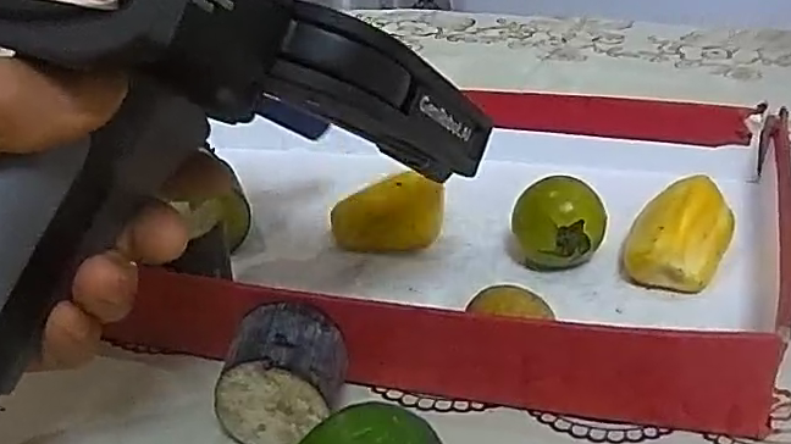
The vector from the green tomato located at column 559, row 220 to the yellow fruit located at column 681, row 236 has a length of 4 centimetres.
The green tomato located at column 559, row 220 measures 4 centimetres across.
The yellow fruit located at column 681, row 236 measures 3 centimetres across.
As far as I can tell, the yellow fruit located at column 681, row 236 is 31 centimetres from the camera.
